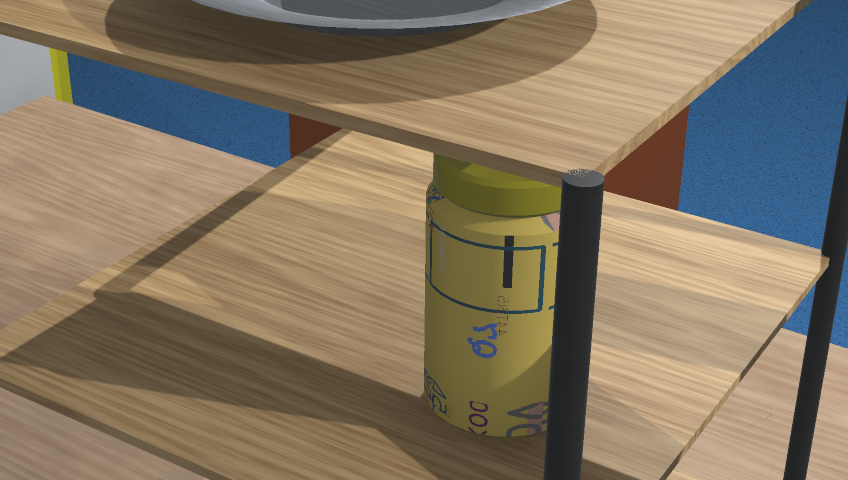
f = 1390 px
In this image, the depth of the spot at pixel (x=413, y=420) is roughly 0.574 m.
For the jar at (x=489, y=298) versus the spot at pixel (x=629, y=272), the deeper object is the spot at pixel (x=629, y=272).
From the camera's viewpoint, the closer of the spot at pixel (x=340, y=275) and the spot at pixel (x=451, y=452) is the spot at pixel (x=451, y=452).
